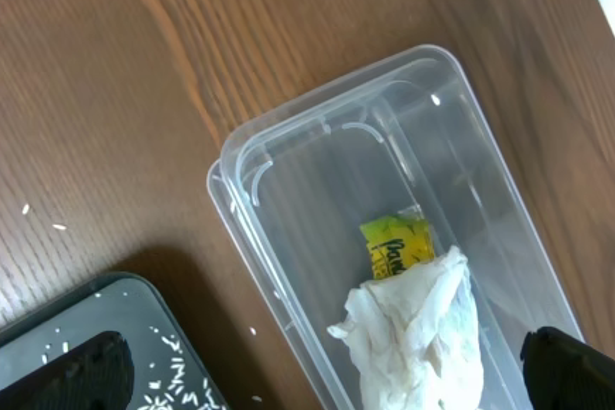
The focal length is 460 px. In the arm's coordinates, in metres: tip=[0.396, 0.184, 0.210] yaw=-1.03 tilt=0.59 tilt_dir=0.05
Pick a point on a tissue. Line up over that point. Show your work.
Tissue: at (407, 331)
Going straight down, the gripper lands at: (221, 260)
Offset right in the image ≈ 0.116 m
Offset up in the image ≈ -0.044 m
Image right, in the arm's axes = (cos(yaw), sin(yaw)) = (cos(-1.03), sin(-1.03)) = (0.515, -0.857)
Image up, in the arm's axes = (-sin(yaw), cos(yaw)) = (0.857, 0.515)
Move = offset right · image right + offset up · image up = 0.116 · (0.515, -0.857) + (-0.044) · (0.857, 0.515) = (0.022, -0.122) m
Target = tip + move = (0.396, 0.184) + (0.022, -0.122) = (0.418, 0.062) m
Length of the move = √(0.022² + (-0.122)²) = 0.124 m
Lined up before moving (within 0.02 m)? 0.124 ≥ 0.02, so no
